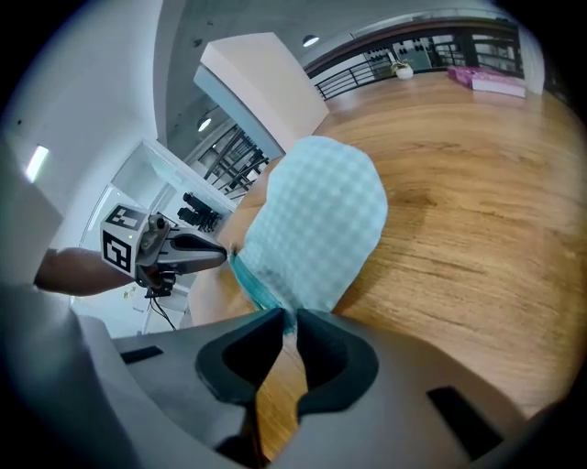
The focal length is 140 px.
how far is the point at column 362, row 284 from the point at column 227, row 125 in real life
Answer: It's about 250.3 inches.
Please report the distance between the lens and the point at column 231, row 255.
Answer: The camera is 9.1 inches from the point at column 231, row 255.
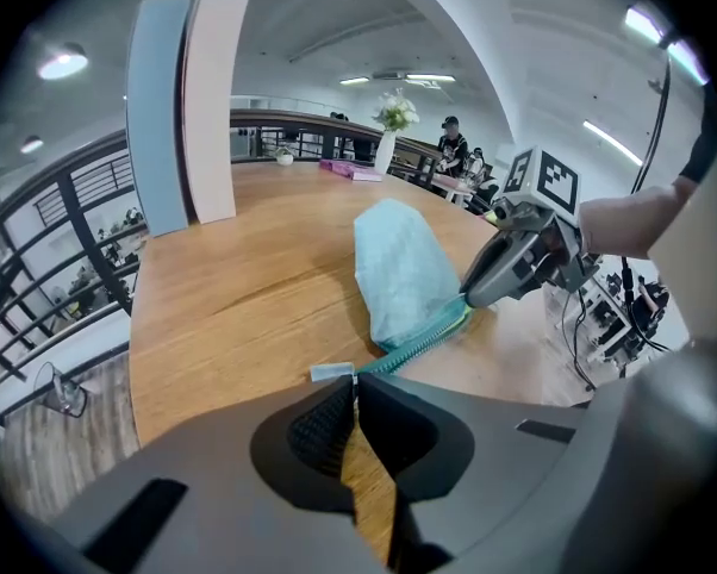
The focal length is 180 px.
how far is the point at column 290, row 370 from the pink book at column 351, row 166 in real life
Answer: It's about 29.1 inches.
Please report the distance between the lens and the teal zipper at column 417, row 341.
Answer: The camera is 5.6 inches from the teal zipper at column 417, row 341.
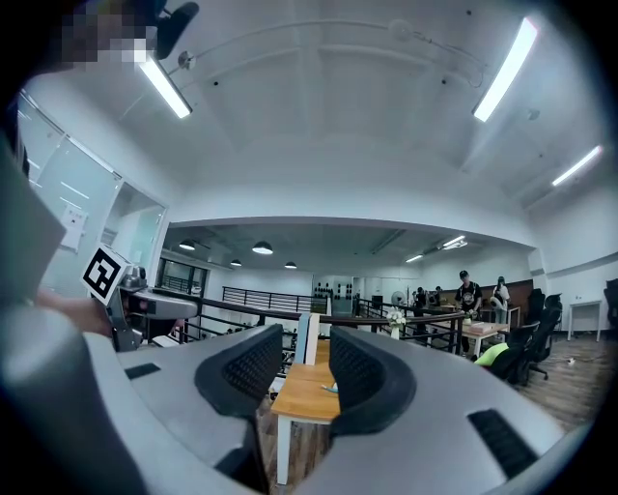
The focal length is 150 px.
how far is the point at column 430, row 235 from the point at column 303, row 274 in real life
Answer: It's about 207.3 inches.
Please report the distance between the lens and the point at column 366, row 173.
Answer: The camera is 71.9 inches from the point at column 366, row 173.
